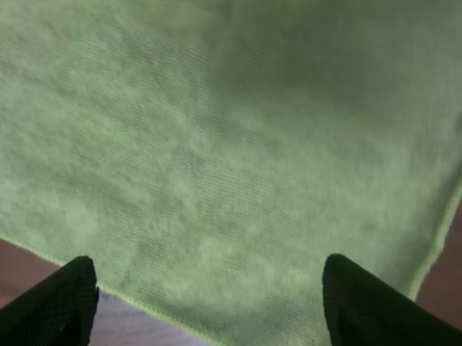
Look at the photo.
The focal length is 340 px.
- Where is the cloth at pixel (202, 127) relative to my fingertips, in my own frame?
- left by 2 mm; up by 9 mm; forward by 104 mm
